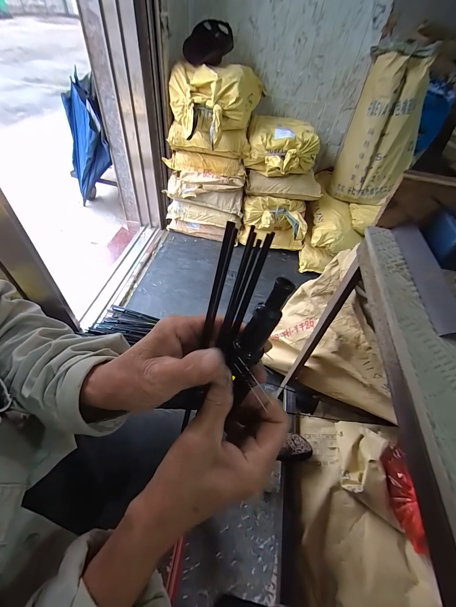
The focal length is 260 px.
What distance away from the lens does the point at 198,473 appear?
163 mm

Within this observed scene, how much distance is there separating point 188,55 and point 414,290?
1566 millimetres

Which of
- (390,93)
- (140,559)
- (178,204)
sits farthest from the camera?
(178,204)

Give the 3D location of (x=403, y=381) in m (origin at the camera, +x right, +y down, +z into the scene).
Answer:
(0.220, 0.098, 0.327)

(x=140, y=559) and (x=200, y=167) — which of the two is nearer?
(x=140, y=559)

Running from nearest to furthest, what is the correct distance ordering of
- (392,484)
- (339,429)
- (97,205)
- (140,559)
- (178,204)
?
(140,559) < (392,484) < (339,429) < (178,204) < (97,205)

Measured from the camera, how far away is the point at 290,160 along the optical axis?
1.255m

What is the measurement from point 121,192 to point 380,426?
1866mm

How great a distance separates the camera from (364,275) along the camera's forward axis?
0.482 metres

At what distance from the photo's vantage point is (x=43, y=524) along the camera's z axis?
25.1cm

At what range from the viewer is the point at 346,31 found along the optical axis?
1.328m

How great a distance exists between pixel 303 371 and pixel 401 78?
1434mm

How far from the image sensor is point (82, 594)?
0.158 m

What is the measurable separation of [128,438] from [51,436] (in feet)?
0.379

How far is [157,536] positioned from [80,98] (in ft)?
6.560

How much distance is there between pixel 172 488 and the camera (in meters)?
0.163

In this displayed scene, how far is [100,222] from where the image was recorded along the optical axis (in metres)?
2.007

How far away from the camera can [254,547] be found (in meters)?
0.782

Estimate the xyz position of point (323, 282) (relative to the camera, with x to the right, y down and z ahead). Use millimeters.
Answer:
(273, -60, 744)

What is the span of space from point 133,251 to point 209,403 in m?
1.640

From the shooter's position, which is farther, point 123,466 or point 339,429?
point 339,429

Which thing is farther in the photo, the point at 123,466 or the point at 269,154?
the point at 269,154

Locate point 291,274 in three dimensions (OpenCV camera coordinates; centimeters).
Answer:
(40.5, -18.5, 166.4)
